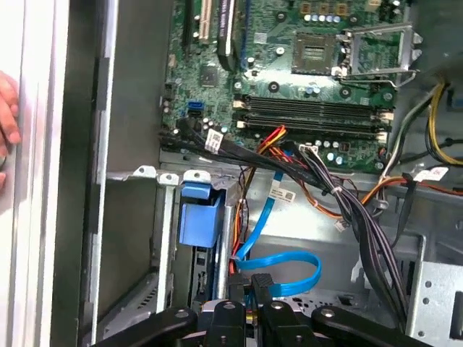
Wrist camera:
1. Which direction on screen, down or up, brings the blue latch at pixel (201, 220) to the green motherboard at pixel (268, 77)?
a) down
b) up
b)
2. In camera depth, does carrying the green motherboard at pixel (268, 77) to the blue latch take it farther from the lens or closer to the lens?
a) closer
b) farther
a)
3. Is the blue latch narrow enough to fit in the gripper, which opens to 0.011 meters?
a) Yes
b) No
b)
